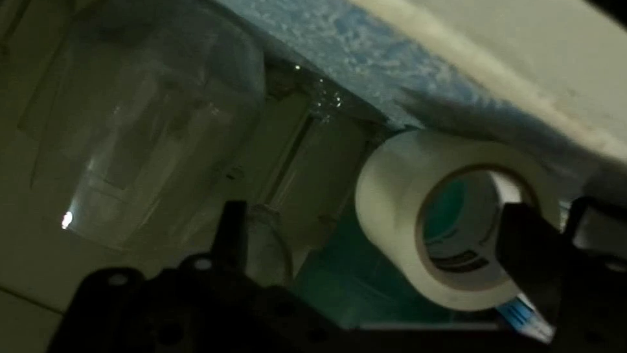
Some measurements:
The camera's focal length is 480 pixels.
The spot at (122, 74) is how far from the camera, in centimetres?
From where the picture was taken, the spot at (122, 74) is about 19.3 cm away.
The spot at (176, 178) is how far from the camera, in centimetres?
From where the picture was taken, the spot at (176, 178) is about 20.5 cm away.
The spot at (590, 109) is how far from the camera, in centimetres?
From where the picture was taken, the spot at (590, 109) is about 10.2 cm away.
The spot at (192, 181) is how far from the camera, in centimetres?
From where the picture was taken, the spot at (192, 181) is about 21.2 cm away.
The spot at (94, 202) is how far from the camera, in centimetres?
From where the picture was taken, the spot at (94, 202) is about 19.0 cm away.
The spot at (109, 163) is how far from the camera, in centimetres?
From where the picture was taken, the spot at (109, 163) is about 19.2 cm away.
